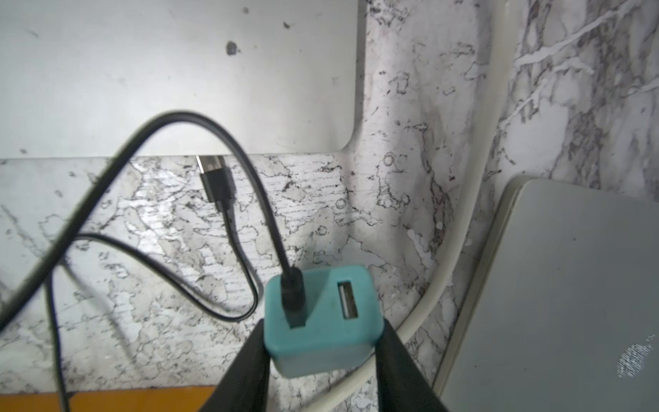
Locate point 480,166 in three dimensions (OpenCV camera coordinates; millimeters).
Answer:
(76, -19, 123)

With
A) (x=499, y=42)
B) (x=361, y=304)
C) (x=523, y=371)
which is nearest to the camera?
(x=361, y=304)

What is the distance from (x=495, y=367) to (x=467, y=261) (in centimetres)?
7.5

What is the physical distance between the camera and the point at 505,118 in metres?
0.124

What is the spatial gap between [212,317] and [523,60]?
196 millimetres

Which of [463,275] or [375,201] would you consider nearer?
[375,201]

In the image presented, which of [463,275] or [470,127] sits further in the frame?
[463,275]

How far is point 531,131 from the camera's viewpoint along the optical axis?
0.424ft

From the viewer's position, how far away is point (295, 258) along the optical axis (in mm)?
125

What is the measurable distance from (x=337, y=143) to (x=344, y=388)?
0.135 metres

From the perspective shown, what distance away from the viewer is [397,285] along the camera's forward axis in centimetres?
14.2

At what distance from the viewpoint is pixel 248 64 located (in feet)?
0.279

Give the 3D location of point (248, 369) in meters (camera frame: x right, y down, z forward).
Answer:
(-0.023, 0.044, 0.070)

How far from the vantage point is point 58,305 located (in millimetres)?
104

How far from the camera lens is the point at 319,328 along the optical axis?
76mm

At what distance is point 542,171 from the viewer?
0.453 ft

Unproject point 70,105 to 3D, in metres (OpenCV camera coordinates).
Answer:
(-0.086, -0.031, 0.077)

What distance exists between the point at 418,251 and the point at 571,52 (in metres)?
0.120

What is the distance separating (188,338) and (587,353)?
26.4 centimetres

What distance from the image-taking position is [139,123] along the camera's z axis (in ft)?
0.271

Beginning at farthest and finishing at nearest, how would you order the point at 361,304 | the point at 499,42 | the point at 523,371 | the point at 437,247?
1. the point at 523,371
2. the point at 437,247
3. the point at 499,42
4. the point at 361,304

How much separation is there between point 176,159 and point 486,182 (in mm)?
153
